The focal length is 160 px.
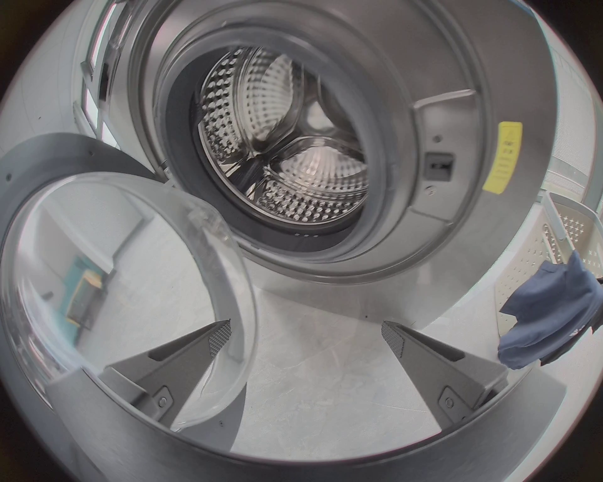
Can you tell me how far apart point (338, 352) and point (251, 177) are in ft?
1.87

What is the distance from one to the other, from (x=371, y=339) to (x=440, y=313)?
229 millimetres

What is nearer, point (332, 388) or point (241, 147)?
point (332, 388)

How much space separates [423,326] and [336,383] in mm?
276

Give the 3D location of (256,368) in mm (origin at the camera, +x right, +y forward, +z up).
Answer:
(-150, 444, -420)

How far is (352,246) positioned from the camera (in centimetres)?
19.5

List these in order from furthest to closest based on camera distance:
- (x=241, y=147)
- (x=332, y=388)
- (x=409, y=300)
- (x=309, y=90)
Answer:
1. (x=241, y=147)
2. (x=332, y=388)
3. (x=309, y=90)
4. (x=409, y=300)

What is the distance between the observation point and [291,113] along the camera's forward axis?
1.125ft

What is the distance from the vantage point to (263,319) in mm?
564

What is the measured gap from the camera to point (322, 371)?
1.278 ft

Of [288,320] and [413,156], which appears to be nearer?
[413,156]

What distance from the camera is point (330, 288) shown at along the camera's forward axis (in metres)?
0.33

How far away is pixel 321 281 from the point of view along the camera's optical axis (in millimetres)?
311

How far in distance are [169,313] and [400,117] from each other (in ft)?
3.85

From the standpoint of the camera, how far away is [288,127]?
37.7 cm

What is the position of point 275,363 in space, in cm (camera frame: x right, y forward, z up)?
(-8.4, 44.3, -39.0)

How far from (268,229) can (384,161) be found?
269 mm

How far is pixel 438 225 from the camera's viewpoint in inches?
4.81

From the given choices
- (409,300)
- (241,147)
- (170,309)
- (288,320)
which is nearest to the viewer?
(409,300)

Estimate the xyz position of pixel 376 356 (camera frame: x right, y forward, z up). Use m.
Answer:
(0.204, 0.369, -0.319)

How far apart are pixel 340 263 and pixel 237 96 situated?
18.80 inches

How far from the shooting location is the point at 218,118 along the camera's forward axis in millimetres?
330

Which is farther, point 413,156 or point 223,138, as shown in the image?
point 223,138
